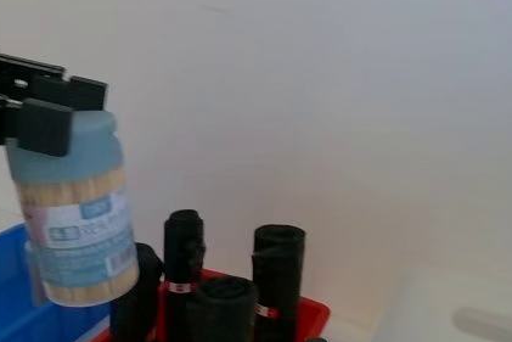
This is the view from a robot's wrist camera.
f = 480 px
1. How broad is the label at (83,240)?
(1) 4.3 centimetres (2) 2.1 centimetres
1
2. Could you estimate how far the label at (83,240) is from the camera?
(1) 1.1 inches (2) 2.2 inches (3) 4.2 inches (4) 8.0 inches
4
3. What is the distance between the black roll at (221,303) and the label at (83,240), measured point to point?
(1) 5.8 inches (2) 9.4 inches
1
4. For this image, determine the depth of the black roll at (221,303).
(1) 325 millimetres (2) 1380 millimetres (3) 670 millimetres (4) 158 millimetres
1
